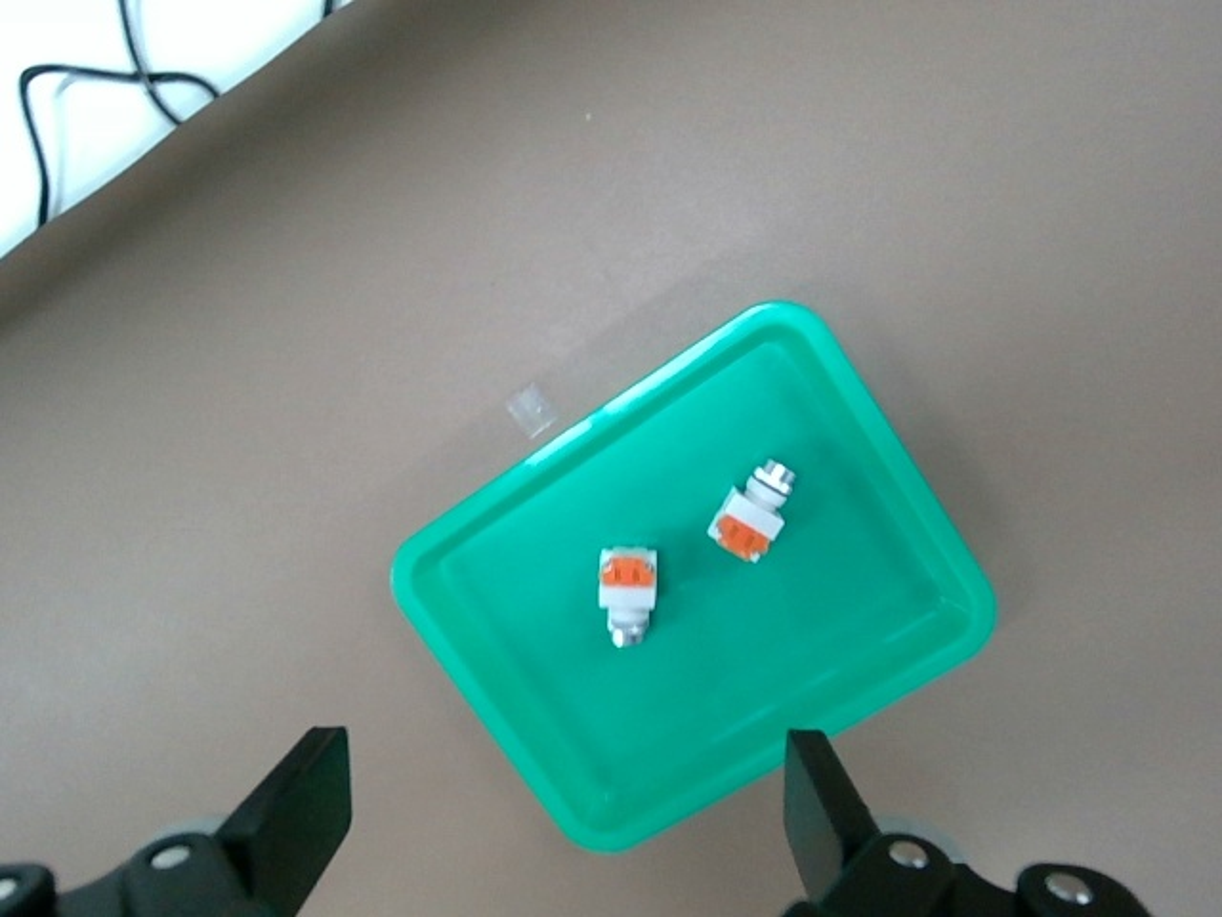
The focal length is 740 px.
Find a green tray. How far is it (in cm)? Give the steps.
Location: (867, 600)
Edge pixels: (485, 721), (905, 453)
Apparent size = √((905 - 485)² + (721 - 453)²) = 498 px
Actual size ≈ 32.5 cm
Depth = focal length × actual size / apparent size = 740 × 32.5 / 498 = 48.3 cm
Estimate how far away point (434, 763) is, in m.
0.542
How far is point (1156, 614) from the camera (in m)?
0.478
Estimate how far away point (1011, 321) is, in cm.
46.0
